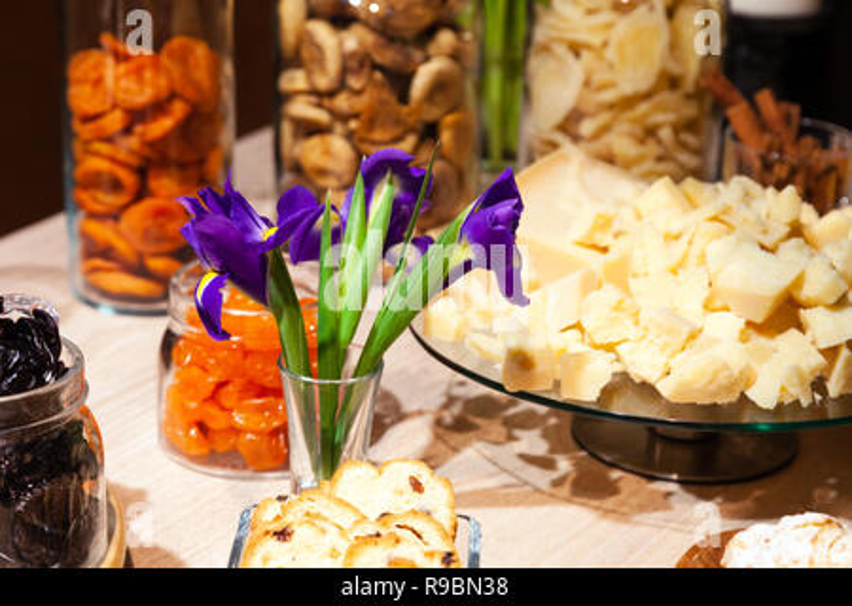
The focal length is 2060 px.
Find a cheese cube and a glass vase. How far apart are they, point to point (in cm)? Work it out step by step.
Cheese cube: pixel (707, 375), depth: about 98.3 cm
Glass vase: pixel (328, 421), depth: about 97.9 cm
Difference across the image: about 18.1 cm
Depth difference = 98.3 - 97.9 = 0.4 cm
Distance = sqrt(difference across the image^2 + depth difference^2) = sqrt(18.1^2 + 0.4^2) = 18.1 cm
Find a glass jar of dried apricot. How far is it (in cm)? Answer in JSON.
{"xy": [224, 385], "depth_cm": 104.5}
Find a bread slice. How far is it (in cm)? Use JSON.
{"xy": [396, 489], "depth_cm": 92.1}
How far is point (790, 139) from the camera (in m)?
1.258
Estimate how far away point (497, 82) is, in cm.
137.8
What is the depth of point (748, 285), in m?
1.003
